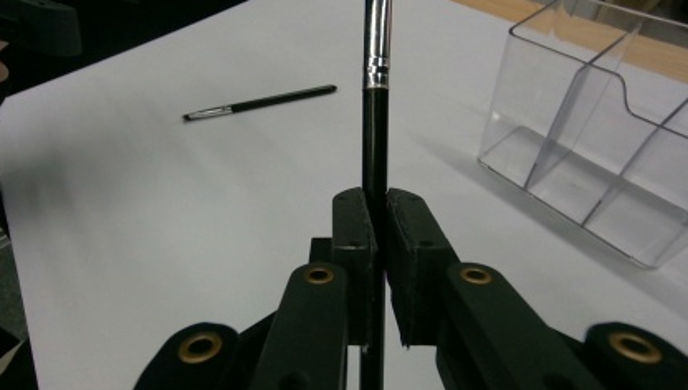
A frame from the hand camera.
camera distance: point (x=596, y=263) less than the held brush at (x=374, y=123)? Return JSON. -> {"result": false}
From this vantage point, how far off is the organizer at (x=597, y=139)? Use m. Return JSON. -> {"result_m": 0.186}
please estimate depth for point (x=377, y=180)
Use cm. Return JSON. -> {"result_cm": 9.2}
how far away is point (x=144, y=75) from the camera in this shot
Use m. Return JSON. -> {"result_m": 0.396}
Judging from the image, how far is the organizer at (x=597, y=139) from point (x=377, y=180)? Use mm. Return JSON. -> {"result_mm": 156}
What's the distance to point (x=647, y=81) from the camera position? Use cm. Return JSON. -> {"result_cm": 20.2}
